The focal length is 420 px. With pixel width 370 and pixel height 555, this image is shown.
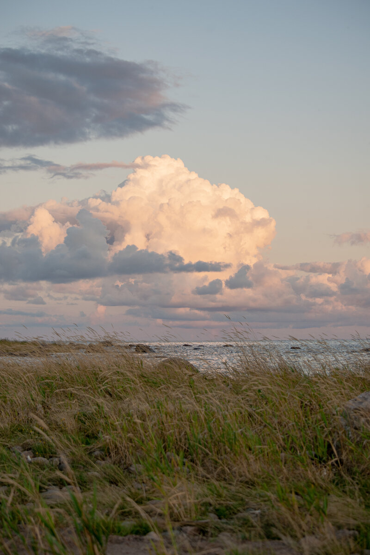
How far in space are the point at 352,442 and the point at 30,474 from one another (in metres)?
3.51

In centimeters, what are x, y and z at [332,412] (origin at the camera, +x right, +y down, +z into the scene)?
(184, 168, 527)

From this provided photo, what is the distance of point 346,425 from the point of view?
497 centimetres

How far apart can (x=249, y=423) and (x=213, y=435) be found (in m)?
0.81

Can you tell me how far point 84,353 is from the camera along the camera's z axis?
10.7 metres

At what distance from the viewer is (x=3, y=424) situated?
6.97 m

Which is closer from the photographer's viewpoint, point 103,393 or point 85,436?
point 85,436

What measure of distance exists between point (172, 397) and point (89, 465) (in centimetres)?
171

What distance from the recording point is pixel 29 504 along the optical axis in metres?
3.87

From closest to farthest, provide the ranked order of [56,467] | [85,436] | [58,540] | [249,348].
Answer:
[58,540] → [56,467] → [85,436] → [249,348]

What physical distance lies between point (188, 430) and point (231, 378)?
3.93 metres

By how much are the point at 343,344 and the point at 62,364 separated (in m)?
6.41

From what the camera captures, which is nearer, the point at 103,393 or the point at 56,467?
the point at 56,467

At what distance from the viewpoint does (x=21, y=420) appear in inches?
286

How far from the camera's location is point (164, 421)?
5324 mm

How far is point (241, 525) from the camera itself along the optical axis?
3334 mm

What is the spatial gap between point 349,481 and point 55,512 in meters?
2.72

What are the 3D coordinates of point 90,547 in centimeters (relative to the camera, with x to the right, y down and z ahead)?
(-62, 179, 281)

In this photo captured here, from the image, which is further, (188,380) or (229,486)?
(188,380)

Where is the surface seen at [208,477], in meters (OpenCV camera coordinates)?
(0.24, 2.06, 4.36)

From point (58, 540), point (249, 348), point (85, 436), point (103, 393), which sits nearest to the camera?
point (58, 540)

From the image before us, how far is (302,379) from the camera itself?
7.70 metres

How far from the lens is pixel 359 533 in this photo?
3.17 meters
